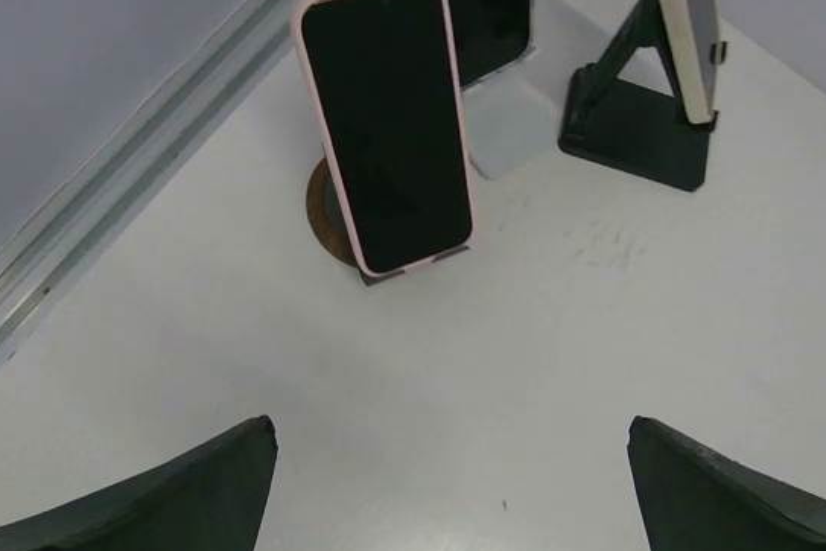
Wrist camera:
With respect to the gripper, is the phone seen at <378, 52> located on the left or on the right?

left

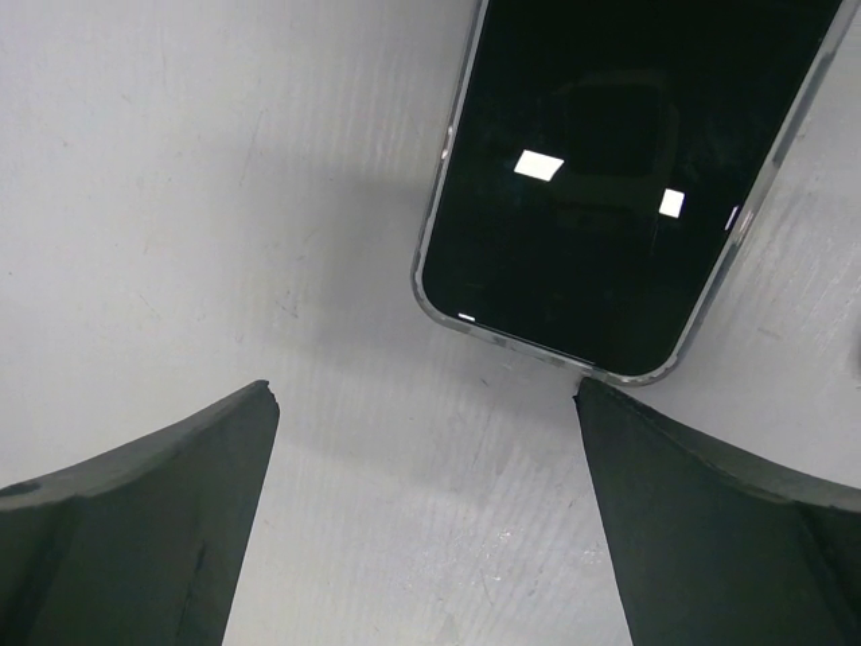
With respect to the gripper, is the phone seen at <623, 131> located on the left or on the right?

right

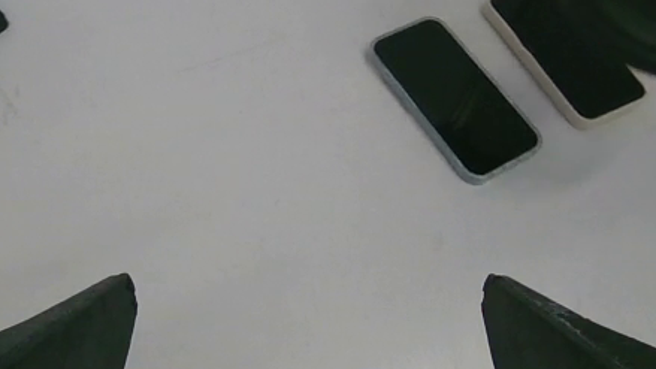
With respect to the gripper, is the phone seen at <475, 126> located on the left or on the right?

right

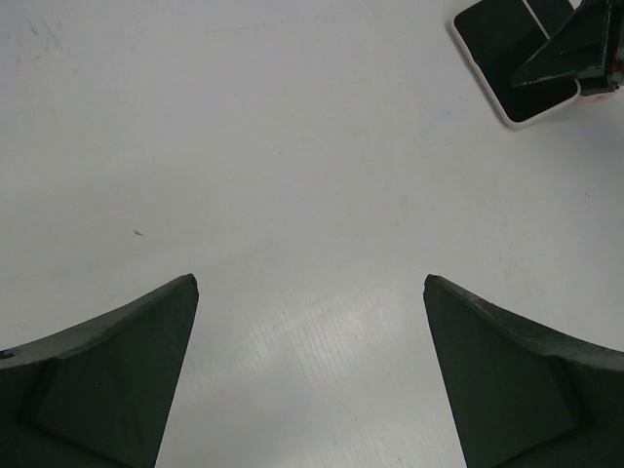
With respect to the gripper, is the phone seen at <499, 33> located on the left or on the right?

right

